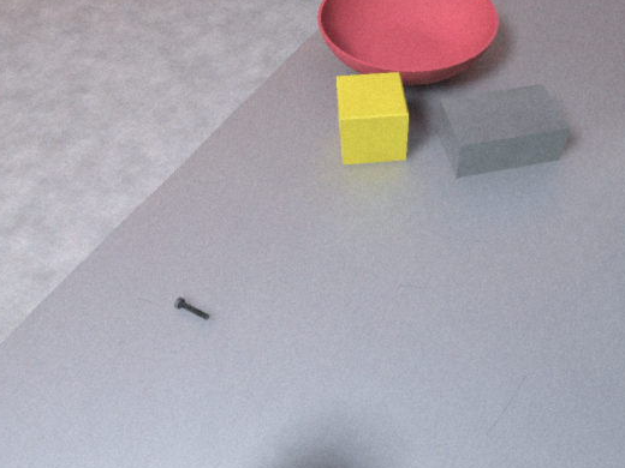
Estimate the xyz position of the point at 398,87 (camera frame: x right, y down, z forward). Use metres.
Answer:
(0.067, -0.115, 0.469)

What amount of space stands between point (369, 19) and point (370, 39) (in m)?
0.024

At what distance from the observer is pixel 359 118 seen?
0.452 m

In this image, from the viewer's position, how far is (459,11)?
57.7cm

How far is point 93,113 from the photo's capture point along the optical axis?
1518 millimetres

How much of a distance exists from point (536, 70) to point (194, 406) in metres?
0.413

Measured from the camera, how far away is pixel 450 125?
0.466 meters

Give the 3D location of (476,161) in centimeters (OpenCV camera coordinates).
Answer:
(12.7, -5.6, 46.4)

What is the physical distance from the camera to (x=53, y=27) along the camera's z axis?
175.0cm

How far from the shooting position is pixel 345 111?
1.498ft

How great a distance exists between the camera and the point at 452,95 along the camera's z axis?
1.756ft

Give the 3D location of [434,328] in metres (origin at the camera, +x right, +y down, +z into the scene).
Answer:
(0.080, 0.061, 0.400)

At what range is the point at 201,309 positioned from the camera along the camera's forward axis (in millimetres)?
423

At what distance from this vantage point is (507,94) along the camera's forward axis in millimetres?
479
